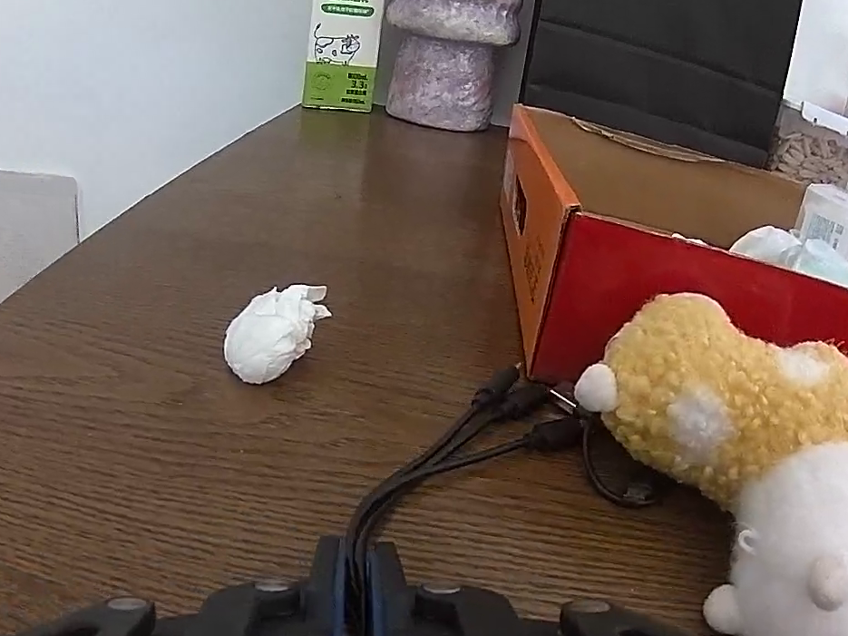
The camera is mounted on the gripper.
(1) How long is the white tissue at <265, 340> please?
Solution: 1.8 inches.
(2) distance from the white tissue at <265, 340> to the orange-edged cardboard box at <588, 176>?
Solution: 11.4 inches.
(3) Need depth of the orange-edged cardboard box at <588, 176> from the camera.
Solution: 16.4 inches.
